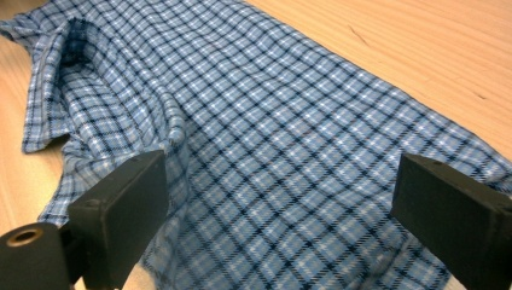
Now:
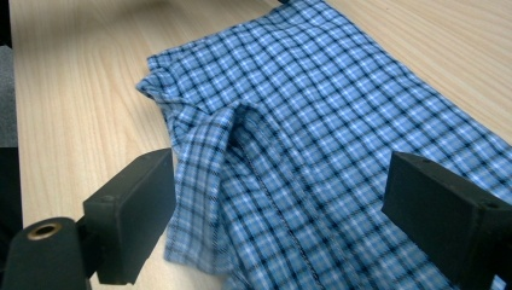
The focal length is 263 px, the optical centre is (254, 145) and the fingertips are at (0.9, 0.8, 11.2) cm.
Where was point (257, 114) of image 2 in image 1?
[94, 27]
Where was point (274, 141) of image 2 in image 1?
[110, 46]
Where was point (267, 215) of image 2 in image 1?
[113, 108]
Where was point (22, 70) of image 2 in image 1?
out of view
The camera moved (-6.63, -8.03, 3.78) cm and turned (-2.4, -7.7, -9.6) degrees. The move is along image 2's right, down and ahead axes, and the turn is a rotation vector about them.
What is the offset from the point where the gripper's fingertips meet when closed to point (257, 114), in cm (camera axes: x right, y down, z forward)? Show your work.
Same point in image 1: (94, 27)
Lens distortion: small
Without the rotation = (94, 27) rotated by (2.4, 7.7, 9.6) degrees = (157, 0)
Disparity in y = 0 - 114 = -114 px
Pixels from centre = 0 - 145 = -145 px
Depth = (focal length · move down - pixels from centre · move ahead) / disparity = (263 · (-8.03) - (-145) · 3.78) / (-114) = (-2111.89 - (-548.1)) / (-114) = -1563.79 / (-114) = 13.7 cm
Right of the camera = (x - centre x) · depth / focal length = (257 - 254) · 13.7 / 263 = 0.2 cm
Down from the camera = (y - centre y) · depth / focal length = (114 - 145) · 13.7 / 263 = -1.6 cm
From the fingertips = (right, down, depth) - fingertips = (0.2, -1.6, 13.7) - (0.9, 0.8, 11.2) = (-0.7, -2.4, 2.5) cm
Would the fingertips close on that exact spot? no
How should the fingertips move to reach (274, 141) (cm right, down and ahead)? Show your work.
Same point in image 1: (110, 46)
Lens distortion: small
Without the rotation = (110, 46) rotated by (2.4, 7.7, 9.6) degrees = (169, 20)
Disparity in y = 20 - 141 = -121 px
Pixels from centre = 20 - 145 = -125 px
Depth = (focal length · move down - pixels from centre · move ahead) / disparity = (263 · (-8.03) - (-125) · 3.78) / (-121) = (-2111.89 - (-472.5)) / (-121) = -1639.39 / (-121) = 13.5 cm
Right of the camera = (x - centre x) · depth / focal length = (274 - 254) · 13.5 / 263 = 1.0 cm
Down from the camera = (y - centre y) · depth / focal length = (141 - 145) · 13.5 / 263 = -0.2 cm
From the fingertips = (right, down, depth) - fingertips = (1.0, -0.2, 13.5) - (0.9, 0.8, 11.2) = (0.1, -1.0, 2.3) cm
Would the fingertips close on that exact spot? no
